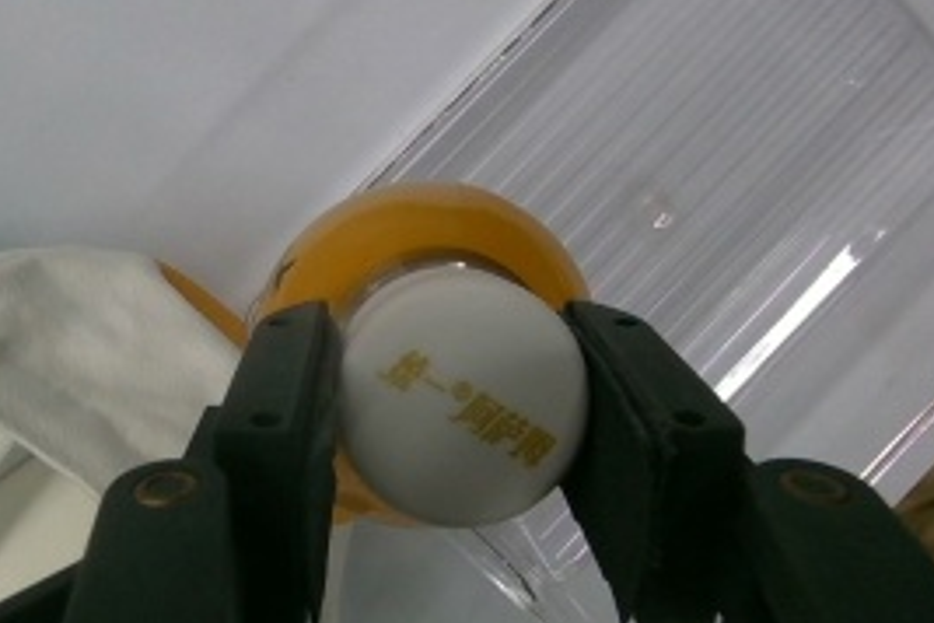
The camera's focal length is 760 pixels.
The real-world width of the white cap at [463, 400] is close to 1 in.
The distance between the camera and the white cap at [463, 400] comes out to 4 in.
